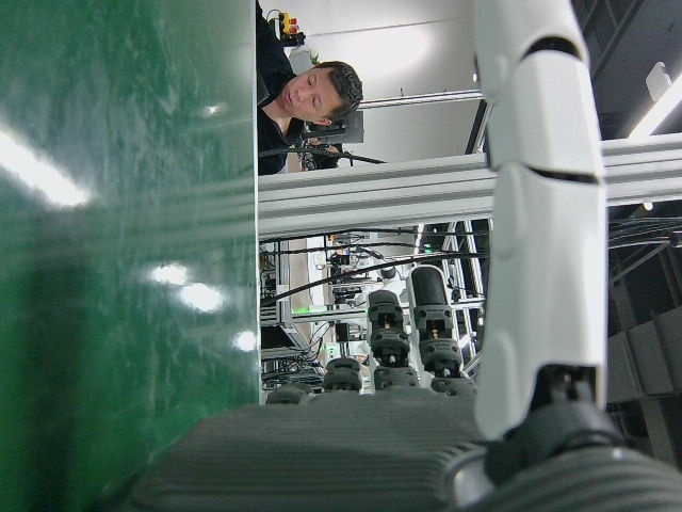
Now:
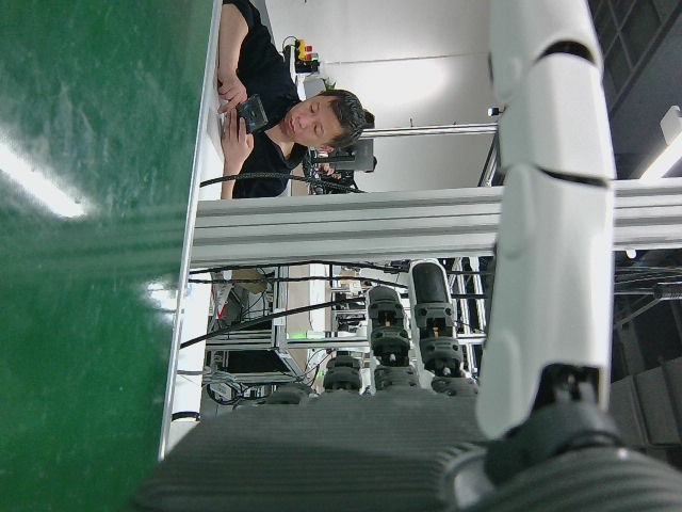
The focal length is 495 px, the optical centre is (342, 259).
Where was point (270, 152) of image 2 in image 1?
[267, 128]
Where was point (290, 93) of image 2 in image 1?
[284, 68]
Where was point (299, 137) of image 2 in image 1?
[298, 110]
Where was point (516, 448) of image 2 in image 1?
on the gripper
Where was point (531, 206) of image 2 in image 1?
on the gripper
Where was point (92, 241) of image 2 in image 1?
[201, 217]
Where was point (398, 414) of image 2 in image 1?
on the gripper
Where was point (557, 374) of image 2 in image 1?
on the gripper
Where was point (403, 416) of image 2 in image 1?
on the gripper
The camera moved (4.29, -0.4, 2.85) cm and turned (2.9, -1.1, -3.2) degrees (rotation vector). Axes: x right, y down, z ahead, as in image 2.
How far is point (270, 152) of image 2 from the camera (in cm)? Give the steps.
In image 1: (267, 128)
Lens distortion: small
With the camera's turn undone = (267, 128) rotated by (-2.9, 1.1, 3.2) degrees = (284, 151)
Disparity in x = 284 − 270 = 14 px
Pixels from centre = 284 − 342 = -58 px
Depth = (focal length × move right − pixels from centre × move ahead) / disparity = (495 × 4.29 − (-58) × 2.85) / 14 = (2123.55 − (-165.3)) / 14 = 2288.85 / 14 = 163.5 cm
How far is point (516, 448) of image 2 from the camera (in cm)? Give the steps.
In image 1: it moves with the camera, so can't triangulate
Depth ≈ 6.7 cm
